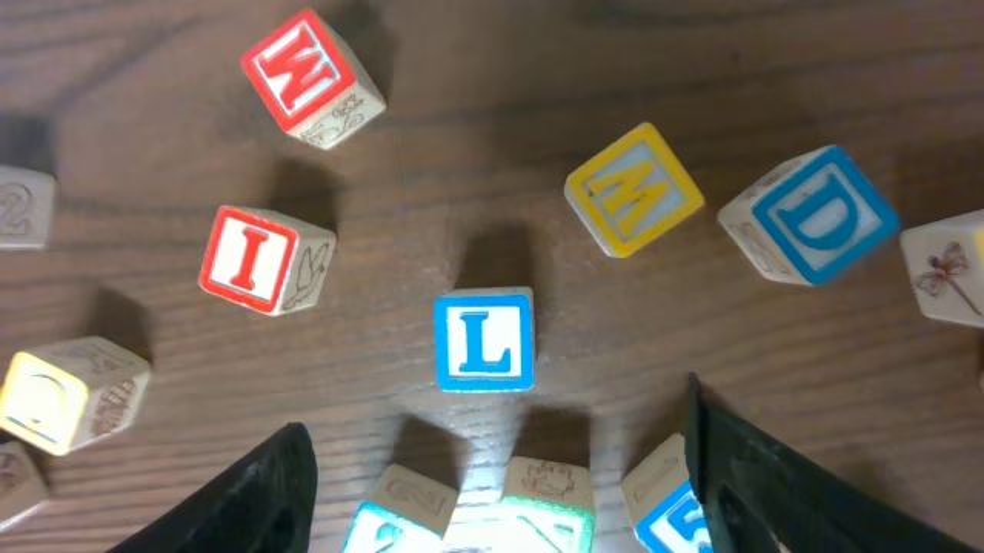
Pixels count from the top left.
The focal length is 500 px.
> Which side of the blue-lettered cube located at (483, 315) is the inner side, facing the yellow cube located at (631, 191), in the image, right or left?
Right.
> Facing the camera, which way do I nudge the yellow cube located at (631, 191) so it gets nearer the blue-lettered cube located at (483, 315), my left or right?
Right.
